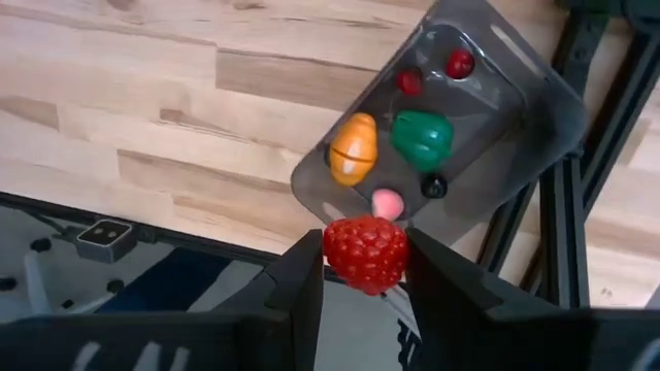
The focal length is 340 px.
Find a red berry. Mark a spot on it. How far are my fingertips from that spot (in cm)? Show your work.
Where the fingertips would meet: pixel (368, 242), depth ~ 10.9 cm
Red berry: pixel (365, 253), depth ~ 9.6 cm
Ahead = object depth - fingertip depth = 9.6 - 10.9 = -1.3 cm
Right of the fingertips ~ -0.2 cm
Down from the fingertips ~ 0.1 cm
Straight-line distance = sqrt(ahead**2 + right**2 + down**2) = sqrt((-1.3)**2 + (-0.2)**2 + 0.1**2) = 1.3 cm
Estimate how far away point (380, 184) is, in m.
0.346
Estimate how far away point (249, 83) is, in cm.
32.9
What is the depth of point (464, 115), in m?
0.312
